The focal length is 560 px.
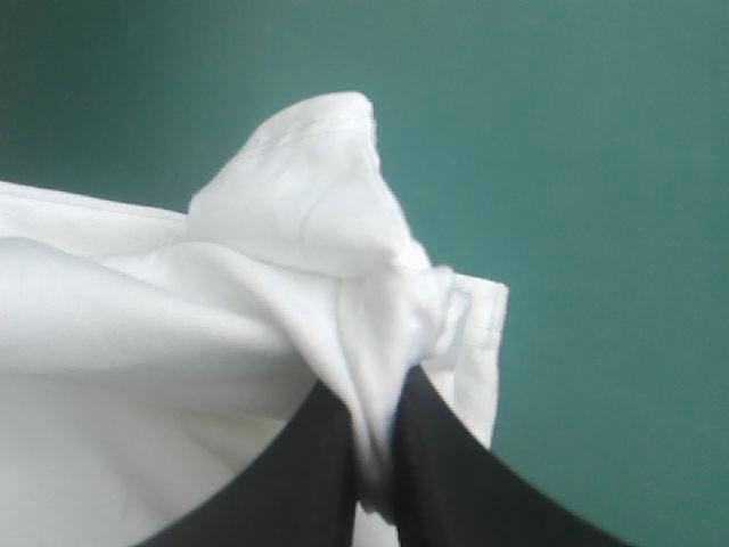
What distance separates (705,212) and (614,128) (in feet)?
0.16

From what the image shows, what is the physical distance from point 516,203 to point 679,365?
8.3 centimetres

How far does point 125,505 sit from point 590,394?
0.15 metres

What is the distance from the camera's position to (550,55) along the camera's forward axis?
0.715 feet

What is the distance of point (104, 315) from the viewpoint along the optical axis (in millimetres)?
133

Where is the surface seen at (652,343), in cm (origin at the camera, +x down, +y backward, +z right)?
(3.5, -20.5, 10.4)

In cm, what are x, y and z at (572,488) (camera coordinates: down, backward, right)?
(8.1, -19.0, 7.0)

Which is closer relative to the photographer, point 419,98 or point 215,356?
point 215,356

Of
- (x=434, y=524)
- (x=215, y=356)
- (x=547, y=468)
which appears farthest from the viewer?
(x=547, y=468)

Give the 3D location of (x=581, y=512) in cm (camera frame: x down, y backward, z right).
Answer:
(8.8, -18.9, 7.2)

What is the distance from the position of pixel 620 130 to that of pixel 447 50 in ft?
0.24

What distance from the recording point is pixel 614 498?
0.19m

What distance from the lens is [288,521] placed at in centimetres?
6.4

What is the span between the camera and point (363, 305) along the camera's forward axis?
0.390 feet

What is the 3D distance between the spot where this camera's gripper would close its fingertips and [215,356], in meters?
0.04

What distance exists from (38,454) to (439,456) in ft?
0.38

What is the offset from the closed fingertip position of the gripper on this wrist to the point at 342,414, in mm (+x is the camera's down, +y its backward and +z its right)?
(-5, 30, -5)

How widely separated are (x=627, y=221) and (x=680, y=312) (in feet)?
0.13

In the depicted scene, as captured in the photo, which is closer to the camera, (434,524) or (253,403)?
(434,524)

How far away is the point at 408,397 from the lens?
0.10 m

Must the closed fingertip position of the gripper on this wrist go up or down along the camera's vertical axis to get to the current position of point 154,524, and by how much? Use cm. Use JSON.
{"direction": "down", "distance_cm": 3.9}

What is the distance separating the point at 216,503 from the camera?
0.224ft

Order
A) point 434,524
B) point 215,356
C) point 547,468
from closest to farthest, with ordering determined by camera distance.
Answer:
point 434,524
point 215,356
point 547,468

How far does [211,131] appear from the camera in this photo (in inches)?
7.29

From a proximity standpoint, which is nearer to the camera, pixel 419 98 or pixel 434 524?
pixel 434 524

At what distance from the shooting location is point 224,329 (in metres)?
0.13

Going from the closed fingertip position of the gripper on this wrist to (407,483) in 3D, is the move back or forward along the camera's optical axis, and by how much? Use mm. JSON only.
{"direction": "back", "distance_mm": 40}
